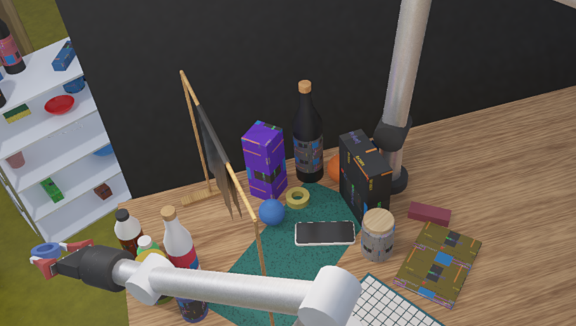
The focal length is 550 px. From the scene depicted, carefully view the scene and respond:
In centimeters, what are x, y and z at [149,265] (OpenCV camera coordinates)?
(-23.3, 17.2, 92.3)

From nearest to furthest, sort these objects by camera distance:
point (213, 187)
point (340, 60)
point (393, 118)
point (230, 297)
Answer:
point (230, 297) → point (393, 118) → point (213, 187) → point (340, 60)

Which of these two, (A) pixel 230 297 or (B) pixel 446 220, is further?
(B) pixel 446 220

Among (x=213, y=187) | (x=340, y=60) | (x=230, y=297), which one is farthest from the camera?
(x=340, y=60)

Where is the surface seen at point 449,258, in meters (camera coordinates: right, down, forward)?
(0.371, 0.220, 1.260)

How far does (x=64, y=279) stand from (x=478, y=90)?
5.963ft

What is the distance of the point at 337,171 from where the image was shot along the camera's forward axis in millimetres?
1422

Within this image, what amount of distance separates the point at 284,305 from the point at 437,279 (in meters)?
0.625

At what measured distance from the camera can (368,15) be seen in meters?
1.677

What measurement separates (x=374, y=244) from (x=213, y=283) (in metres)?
0.526

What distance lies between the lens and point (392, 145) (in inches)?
51.75

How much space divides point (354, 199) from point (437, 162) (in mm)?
309

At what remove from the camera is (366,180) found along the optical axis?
48.10 inches

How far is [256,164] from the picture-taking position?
1361 mm

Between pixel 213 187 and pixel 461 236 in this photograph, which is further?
pixel 213 187

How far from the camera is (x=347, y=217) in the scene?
4.542 ft

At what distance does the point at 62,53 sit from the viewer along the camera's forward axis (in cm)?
214.3

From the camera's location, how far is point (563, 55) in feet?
6.703

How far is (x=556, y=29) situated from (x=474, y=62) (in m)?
0.320

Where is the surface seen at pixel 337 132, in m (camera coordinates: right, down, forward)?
(0.178, -0.110, 1.964)

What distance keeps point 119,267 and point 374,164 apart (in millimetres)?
588

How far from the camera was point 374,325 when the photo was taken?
3.757 ft
